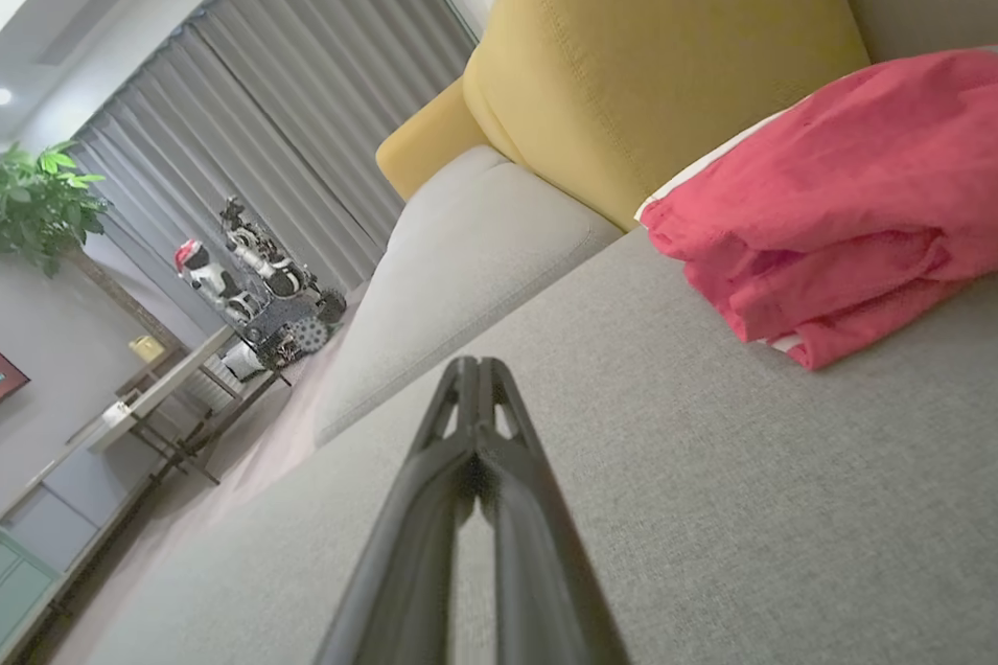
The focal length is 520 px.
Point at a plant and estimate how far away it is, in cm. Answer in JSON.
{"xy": [37, 203], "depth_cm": 286.1}
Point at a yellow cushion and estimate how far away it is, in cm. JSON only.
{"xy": [673, 28], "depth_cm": 53.6}
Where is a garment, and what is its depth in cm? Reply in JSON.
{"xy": [947, 169], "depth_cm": 19.2}
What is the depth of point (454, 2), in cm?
305.0
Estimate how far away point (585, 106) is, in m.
0.59
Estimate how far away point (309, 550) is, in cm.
38.9
